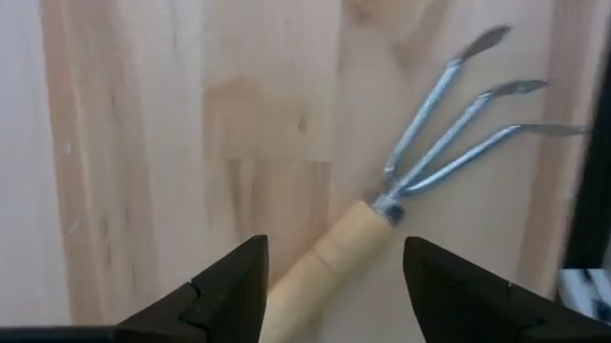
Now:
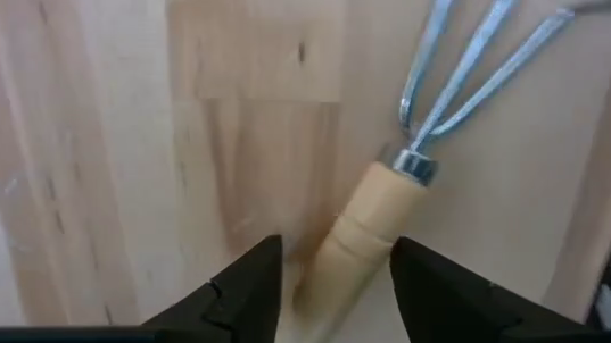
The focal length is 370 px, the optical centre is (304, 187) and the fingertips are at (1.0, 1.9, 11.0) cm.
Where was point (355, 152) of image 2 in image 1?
[342, 197]
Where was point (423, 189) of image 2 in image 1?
[392, 228]
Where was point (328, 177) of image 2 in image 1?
[321, 216]
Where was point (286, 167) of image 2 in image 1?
[288, 209]
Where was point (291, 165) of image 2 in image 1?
[293, 207]
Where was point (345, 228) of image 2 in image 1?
[327, 248]
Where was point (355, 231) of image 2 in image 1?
[335, 250]
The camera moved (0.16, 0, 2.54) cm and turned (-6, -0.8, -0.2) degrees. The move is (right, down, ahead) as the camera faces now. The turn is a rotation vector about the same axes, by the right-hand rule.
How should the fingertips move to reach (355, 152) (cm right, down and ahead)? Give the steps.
Match in image 1: (342, 197)
Lens distortion: small
Without the rotation = (342, 197) rotated by (6, 0.8, 0.2) degrees = (347, 158)
Disparity in x = 347 − 355 = -8 px, too small to triangulate
Depth ≈ 9.2 cm
Right of the camera = (x − centre x) × depth ÷ focal length = (355 − 304) × 9.2 ÷ 370 = 1.3 cm
Down from the camera = (y − centre y) × depth ÷ focal length = (152 − 187) × 9.2 ÷ 370 = -0.9 cm
From the fingertips = (right, down, depth) − fingertips = (1.3, -0.9, 9.2) − (1.0, 1.9, 11.0) = (0.3, -2.8, -1.8) cm
If I closed now, would that point be between the fingertips? no
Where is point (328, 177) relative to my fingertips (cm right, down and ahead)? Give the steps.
Match in image 1: (321, 216)
Lens distortion: small
Without the rotation = (321, 216) rotated by (6, 0.8, 0.2) degrees = (326, 177)
Disparity in x = 326 − 328 = -2 px, too small to triangulate
Depth ≈ 9.3 cm
Right of the camera = (x − centre x) × depth ÷ focal length = (328 − 304) × 9.3 ÷ 370 = 0.6 cm
Down from the camera = (y − centre y) × depth ÷ focal length = (177 − 187) × 9.3 ÷ 370 = -0.3 cm
From the fingertips = (right, down, depth) − fingertips = (0.6, -0.3, 9.3) − (1.0, 1.9, 11.0) = (-0.4, -2.2, -1.7) cm
If I closed now, would that point be between the fingertips? no
